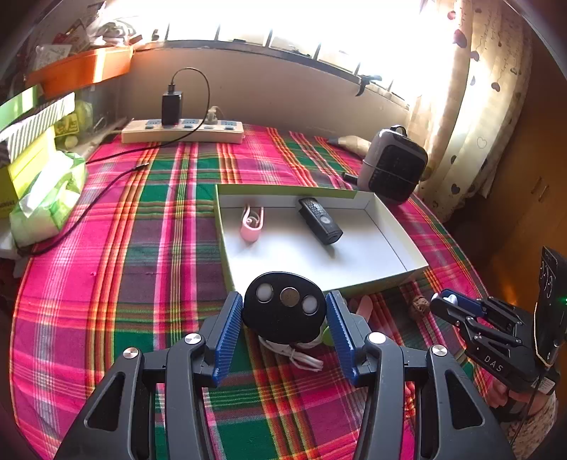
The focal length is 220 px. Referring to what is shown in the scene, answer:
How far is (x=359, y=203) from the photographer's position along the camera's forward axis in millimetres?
323

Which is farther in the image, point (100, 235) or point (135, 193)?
point (135, 193)

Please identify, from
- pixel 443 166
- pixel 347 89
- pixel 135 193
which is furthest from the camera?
pixel 443 166

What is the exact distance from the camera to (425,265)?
22.8 cm

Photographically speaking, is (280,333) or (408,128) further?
(408,128)

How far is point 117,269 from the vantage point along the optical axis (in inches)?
6.36

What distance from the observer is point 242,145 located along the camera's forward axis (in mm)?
393

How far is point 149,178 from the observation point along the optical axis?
0.257 m

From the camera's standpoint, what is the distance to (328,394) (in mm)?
141

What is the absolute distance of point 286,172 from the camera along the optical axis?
13.87 inches

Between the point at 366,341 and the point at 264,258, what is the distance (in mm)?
155

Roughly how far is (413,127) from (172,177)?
64.4 centimetres

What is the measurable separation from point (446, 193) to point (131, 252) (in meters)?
1.084

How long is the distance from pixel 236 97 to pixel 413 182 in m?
0.479

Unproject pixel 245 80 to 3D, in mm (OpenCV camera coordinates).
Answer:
(-99, -420, 456)

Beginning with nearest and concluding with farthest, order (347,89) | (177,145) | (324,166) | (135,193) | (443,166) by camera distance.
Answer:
(135,193) → (177,145) → (324,166) → (347,89) → (443,166)

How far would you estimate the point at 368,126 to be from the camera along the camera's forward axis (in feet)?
2.024

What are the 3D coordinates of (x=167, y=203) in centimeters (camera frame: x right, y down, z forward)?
(-14.0, -4.4, 23.4)

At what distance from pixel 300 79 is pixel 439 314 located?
0.612 m

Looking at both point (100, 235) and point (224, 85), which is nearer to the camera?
point (100, 235)

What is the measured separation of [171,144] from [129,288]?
0.296 metres

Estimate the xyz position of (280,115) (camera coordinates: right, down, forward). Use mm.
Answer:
(-9, -355, 550)

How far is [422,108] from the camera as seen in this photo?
457 millimetres
